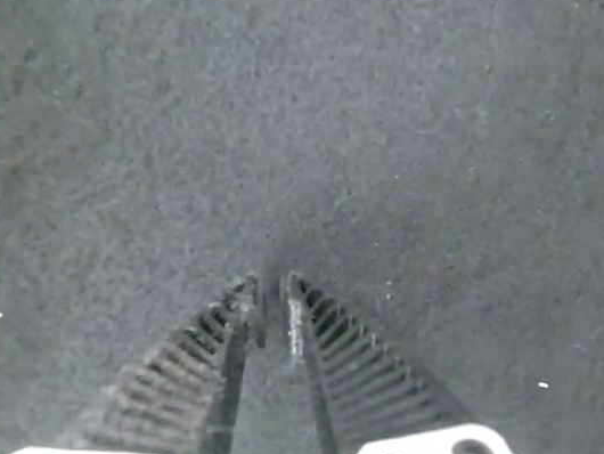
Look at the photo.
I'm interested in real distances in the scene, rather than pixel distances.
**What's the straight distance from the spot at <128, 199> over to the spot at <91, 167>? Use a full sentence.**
The straight-line distance between the spot at <128, 199> and the spot at <91, 167> is 1.1 centimeters.

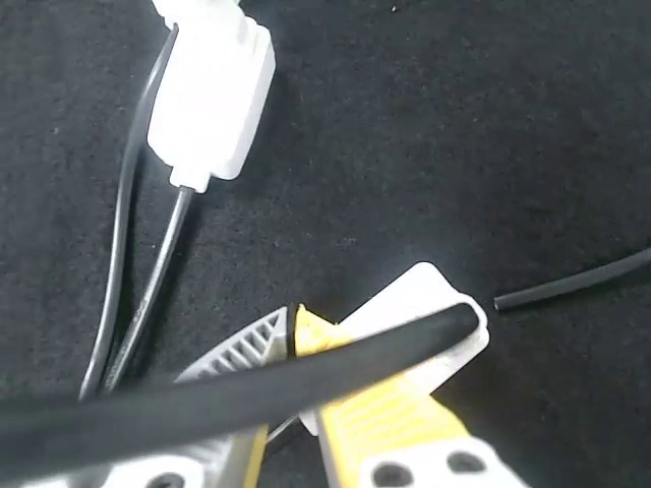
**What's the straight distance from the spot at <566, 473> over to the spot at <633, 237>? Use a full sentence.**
The straight-line distance between the spot at <566, 473> and the spot at <633, 237> is 8.1 centimeters.

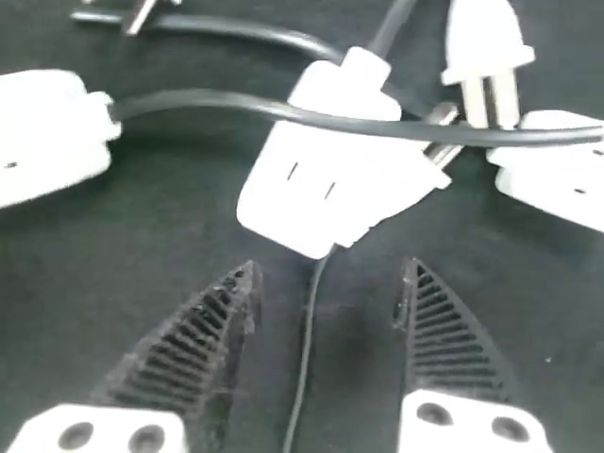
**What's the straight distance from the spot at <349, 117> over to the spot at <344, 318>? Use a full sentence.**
The straight-line distance between the spot at <349, 117> and the spot at <344, 318> is 7.7 centimeters.

